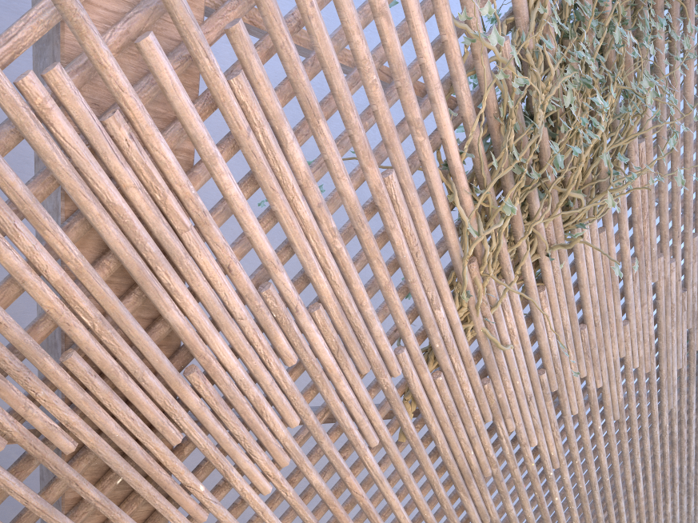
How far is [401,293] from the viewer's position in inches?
71.5

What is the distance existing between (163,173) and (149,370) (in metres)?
0.34

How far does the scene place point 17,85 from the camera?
3.71ft

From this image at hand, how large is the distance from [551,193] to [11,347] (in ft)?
4.91

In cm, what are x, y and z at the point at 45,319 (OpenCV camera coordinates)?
(-54, 10, 121)

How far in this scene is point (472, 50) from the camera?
179 cm

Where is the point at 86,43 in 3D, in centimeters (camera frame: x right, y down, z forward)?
(-39, -30, 119)

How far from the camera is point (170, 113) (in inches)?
54.3

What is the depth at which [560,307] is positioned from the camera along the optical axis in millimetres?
2250

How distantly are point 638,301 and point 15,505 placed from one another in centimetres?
259

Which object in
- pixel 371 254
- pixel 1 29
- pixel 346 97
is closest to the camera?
pixel 346 97

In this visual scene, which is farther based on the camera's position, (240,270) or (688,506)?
(688,506)

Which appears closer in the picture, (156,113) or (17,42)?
(17,42)

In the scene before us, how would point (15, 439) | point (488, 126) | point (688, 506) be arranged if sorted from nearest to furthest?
point (15, 439)
point (488, 126)
point (688, 506)

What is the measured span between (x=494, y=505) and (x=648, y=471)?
1298 millimetres

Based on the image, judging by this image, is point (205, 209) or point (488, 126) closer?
point (205, 209)

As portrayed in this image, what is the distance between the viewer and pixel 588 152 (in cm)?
206

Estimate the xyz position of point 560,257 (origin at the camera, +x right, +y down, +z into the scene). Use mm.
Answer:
(648, -4, 2189)

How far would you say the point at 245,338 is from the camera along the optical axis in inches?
56.5

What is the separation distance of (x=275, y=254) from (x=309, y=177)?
0.53 ft

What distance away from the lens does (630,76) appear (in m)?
2.22

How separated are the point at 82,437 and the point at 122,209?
1.33ft

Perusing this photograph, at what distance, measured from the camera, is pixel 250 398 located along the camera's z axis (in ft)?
4.78
